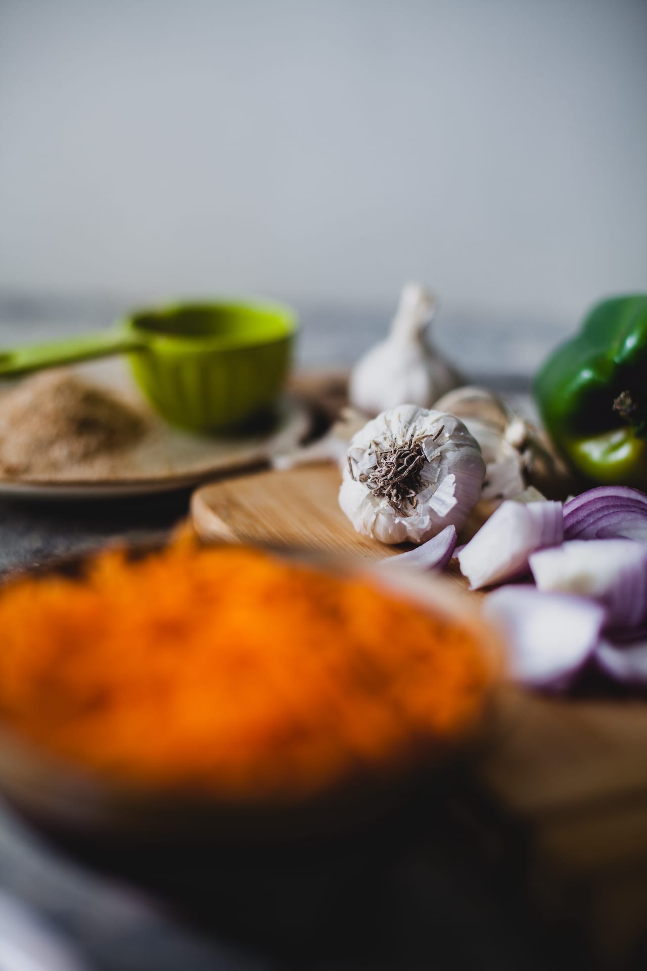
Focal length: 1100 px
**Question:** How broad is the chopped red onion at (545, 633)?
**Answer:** 3.5cm

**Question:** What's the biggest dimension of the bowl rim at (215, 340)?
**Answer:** 9.0cm

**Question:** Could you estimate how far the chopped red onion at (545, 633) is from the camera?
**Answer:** 32.5cm

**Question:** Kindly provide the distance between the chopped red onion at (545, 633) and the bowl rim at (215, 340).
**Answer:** 28.6cm

